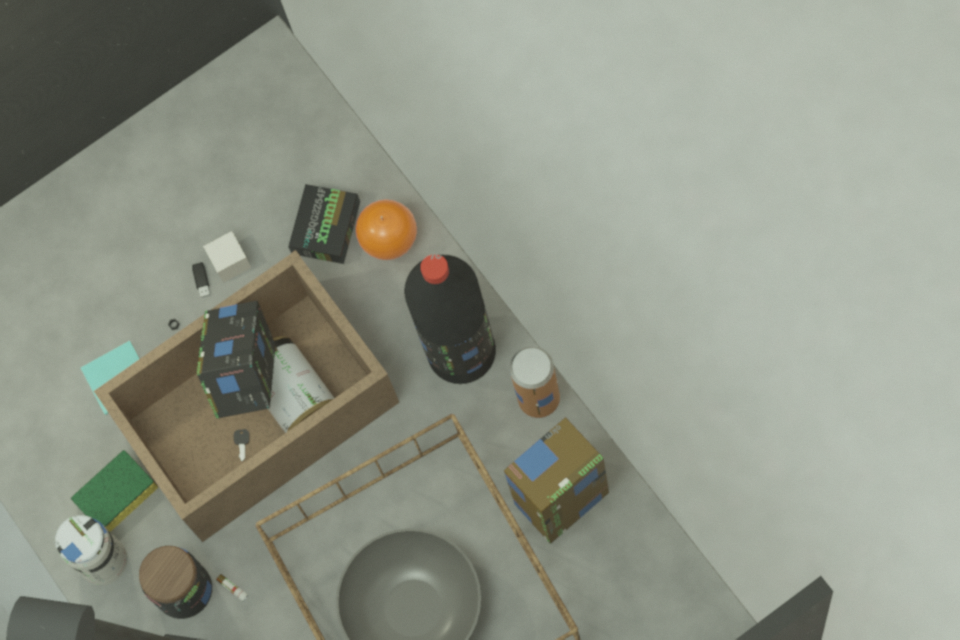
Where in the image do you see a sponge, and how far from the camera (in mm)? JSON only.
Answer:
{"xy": [115, 491], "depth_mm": 2880}

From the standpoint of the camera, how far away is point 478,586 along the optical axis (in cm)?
277.9

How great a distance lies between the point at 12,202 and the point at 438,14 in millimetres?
985

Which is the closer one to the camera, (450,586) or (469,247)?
(450,586)

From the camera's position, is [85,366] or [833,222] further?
[833,222]

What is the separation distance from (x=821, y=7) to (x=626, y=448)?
2.612 feet

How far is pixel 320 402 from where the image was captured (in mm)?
2851

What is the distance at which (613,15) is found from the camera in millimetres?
3768

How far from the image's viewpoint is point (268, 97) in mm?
3069

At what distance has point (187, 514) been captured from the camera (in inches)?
109.06

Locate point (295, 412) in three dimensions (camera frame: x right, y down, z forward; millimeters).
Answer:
(-226, 113, 2846)

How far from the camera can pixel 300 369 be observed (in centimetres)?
287.0

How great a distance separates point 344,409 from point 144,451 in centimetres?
24.5

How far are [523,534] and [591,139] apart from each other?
1.096 metres

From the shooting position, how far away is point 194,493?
9.515ft

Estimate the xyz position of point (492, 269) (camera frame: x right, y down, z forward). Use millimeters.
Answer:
(20, -79, 3647)

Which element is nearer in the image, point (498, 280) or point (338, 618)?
point (338, 618)

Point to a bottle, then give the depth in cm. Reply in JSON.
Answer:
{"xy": [450, 318], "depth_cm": 269.1}

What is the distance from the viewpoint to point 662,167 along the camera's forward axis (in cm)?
367.6
